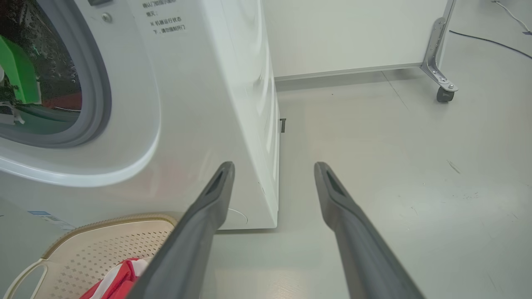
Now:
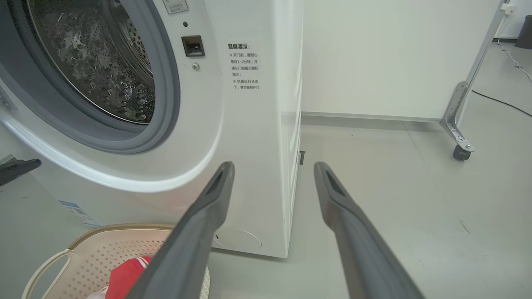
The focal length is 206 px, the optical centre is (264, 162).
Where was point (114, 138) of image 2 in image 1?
[55, 130]
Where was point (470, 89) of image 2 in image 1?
[448, 28]
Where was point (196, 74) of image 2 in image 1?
[110, 27]
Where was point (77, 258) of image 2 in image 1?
[55, 266]
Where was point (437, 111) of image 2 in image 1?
[416, 54]
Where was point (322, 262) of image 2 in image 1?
[313, 226]
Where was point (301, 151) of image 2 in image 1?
[282, 118]
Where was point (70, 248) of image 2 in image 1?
[43, 257]
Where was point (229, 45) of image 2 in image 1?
out of view
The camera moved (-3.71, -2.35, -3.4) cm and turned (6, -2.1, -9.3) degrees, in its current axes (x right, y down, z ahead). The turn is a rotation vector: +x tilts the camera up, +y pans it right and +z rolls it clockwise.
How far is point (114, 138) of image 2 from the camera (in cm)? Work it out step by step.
Same point in image 1: (55, 130)
Lens distortion: too large to triangulate
Depth by eye ≈ 35.0 cm
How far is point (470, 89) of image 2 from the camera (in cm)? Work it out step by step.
Same point in image 1: (448, 28)
Lens distortion: too large to triangulate
Depth by eye ≈ 69.9 cm
